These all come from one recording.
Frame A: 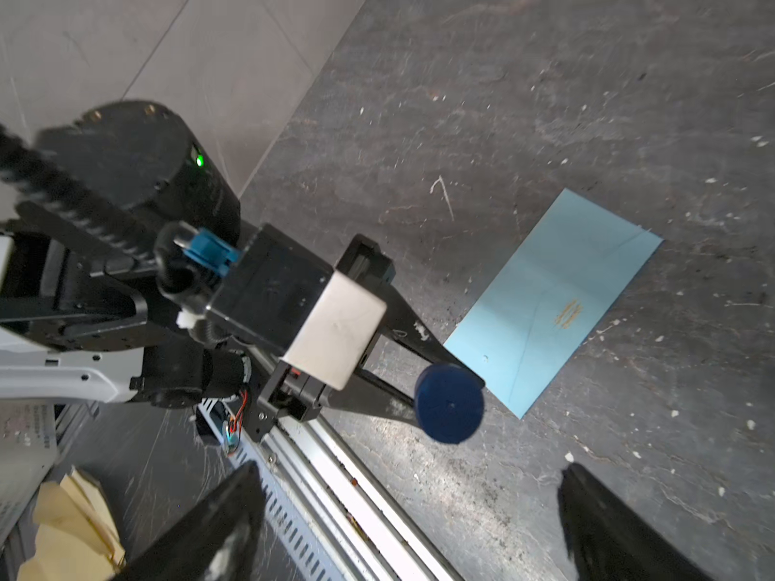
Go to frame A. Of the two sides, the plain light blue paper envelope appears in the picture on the right.
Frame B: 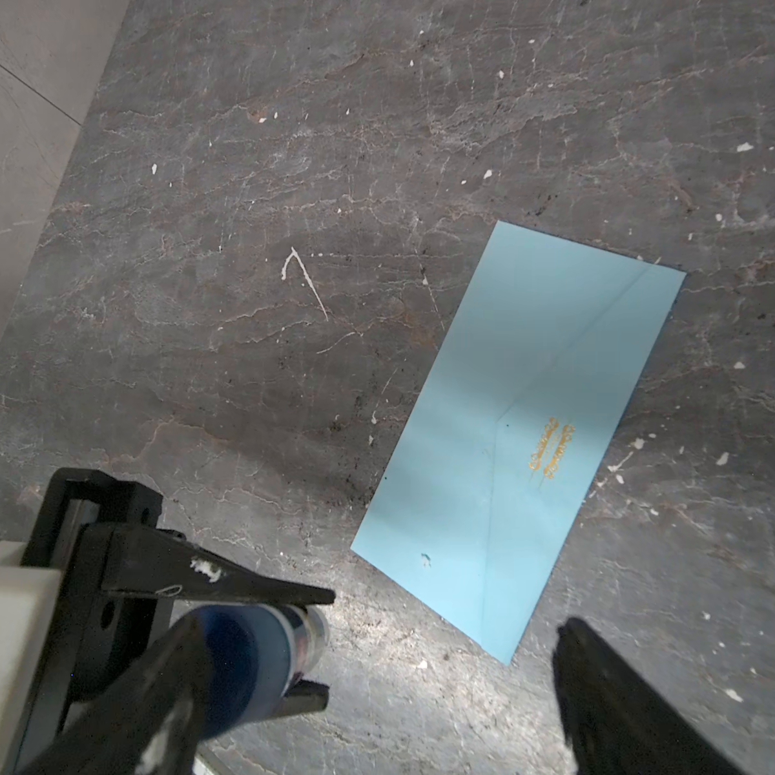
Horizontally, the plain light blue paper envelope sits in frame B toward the right.
